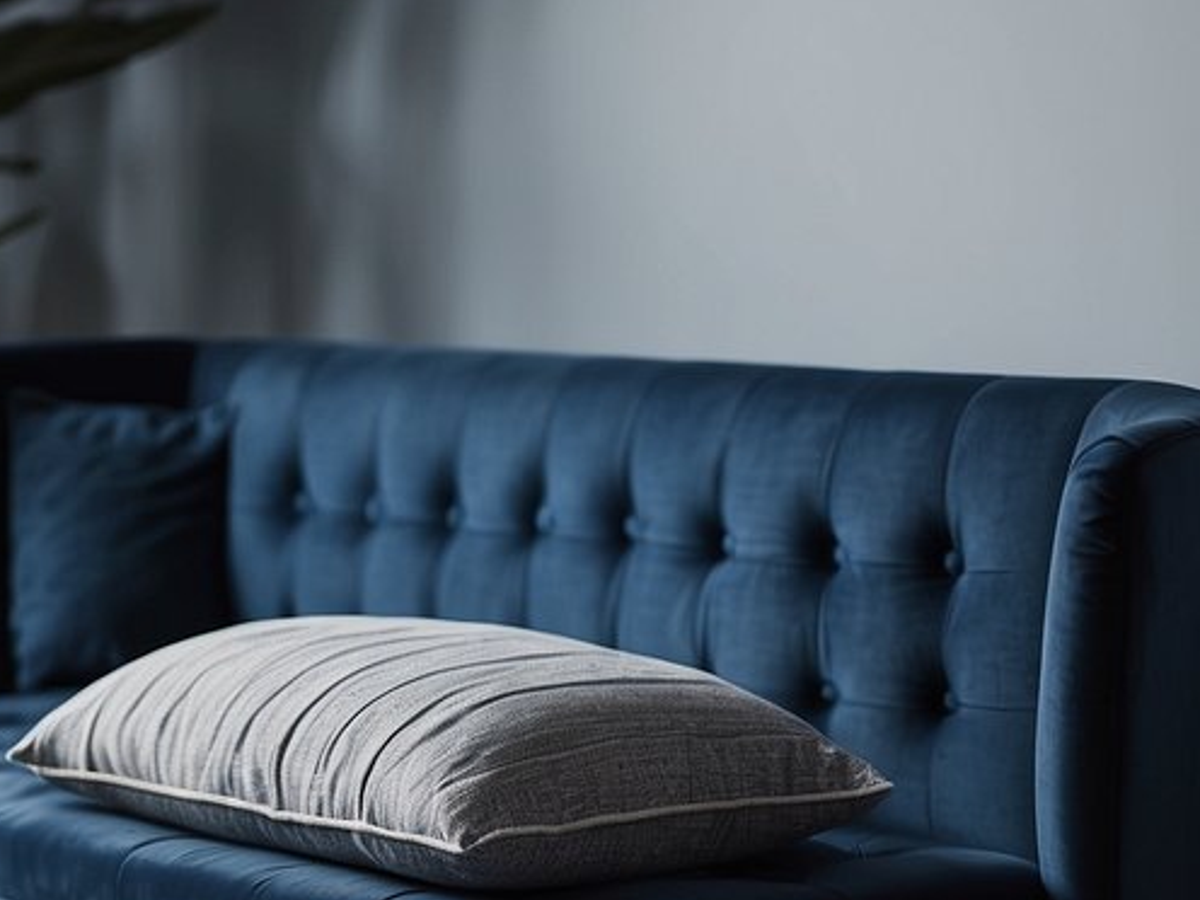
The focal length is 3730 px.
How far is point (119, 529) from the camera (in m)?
4.184
